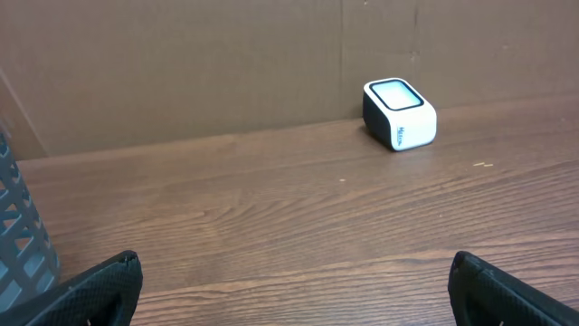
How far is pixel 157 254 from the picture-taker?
33.6 cm

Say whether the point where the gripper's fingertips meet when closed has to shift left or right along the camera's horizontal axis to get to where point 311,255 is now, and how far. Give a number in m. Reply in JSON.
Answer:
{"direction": "right", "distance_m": 0.023}

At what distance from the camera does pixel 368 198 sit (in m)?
0.389

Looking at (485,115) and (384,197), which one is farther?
(485,115)

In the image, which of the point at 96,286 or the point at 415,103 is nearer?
the point at 96,286

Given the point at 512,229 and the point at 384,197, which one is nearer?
the point at 512,229

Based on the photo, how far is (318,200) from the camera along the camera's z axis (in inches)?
15.62

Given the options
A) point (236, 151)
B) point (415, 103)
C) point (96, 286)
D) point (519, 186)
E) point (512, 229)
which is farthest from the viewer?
point (236, 151)

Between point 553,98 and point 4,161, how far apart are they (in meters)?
0.895

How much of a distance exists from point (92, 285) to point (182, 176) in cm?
43.3

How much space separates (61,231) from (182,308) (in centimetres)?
24.0

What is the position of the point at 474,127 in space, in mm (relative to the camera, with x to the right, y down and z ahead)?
(342, -69, 544)

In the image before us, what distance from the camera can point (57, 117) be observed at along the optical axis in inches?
23.21

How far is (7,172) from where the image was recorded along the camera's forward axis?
0.220 metres

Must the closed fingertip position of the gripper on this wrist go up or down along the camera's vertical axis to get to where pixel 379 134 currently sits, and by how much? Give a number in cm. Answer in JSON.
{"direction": "up", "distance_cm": 8.5}

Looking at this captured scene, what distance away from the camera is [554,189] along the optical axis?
37.2 cm

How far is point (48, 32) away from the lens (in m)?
0.518

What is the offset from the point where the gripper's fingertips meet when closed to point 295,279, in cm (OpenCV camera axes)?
(0.5, 8.0, 19.5)

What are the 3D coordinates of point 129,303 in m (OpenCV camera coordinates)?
(-0.050, 0.043, 0.089)

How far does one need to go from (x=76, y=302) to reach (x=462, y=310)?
0.325ft

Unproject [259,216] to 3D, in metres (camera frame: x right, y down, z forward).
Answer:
(-0.041, 0.068, 0.378)

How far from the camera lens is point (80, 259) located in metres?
0.340

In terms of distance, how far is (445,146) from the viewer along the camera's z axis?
1.611 feet

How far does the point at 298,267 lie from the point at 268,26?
17.03 inches

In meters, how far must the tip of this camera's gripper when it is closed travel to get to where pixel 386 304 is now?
0.206

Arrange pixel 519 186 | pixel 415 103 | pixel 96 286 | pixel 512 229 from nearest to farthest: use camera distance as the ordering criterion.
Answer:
pixel 96 286
pixel 512 229
pixel 519 186
pixel 415 103
